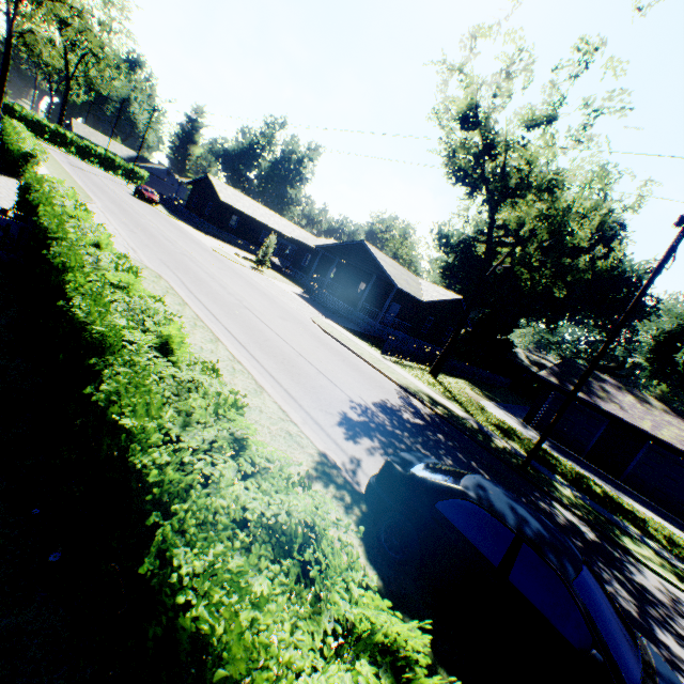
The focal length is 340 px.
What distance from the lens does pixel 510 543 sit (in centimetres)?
444

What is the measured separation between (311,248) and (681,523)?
38.9m

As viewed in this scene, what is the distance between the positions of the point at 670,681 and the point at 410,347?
1982 cm

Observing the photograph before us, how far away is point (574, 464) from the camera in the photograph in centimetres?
1920

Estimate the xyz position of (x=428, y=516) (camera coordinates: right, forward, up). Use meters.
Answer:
(1.24, 4.93, -2.52)

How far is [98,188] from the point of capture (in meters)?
31.5

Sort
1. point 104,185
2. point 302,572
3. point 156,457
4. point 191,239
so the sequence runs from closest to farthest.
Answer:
point 302,572 → point 156,457 → point 191,239 → point 104,185

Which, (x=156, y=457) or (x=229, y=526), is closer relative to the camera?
(x=229, y=526)

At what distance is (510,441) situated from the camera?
54.7ft

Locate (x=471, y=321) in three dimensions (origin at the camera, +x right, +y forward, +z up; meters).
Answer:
(20.53, 54.06, 3.29)

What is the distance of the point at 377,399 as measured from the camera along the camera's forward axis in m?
12.6

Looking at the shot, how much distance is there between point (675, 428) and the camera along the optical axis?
20.7 meters

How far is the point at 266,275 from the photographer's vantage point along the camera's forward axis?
105 ft

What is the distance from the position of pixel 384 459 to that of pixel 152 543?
666 centimetres

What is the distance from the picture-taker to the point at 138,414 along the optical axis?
109 inches

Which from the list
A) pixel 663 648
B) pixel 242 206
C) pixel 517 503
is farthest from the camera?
pixel 242 206

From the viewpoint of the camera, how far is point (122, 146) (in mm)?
74812

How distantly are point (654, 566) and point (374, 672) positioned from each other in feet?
43.0

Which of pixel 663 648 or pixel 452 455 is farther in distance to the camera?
pixel 452 455

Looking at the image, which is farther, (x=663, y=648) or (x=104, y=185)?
(x=104, y=185)

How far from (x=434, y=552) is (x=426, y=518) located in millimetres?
416

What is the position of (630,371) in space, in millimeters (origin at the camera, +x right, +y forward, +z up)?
(64796, 76938, -6612)

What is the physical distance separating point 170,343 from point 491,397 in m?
29.0
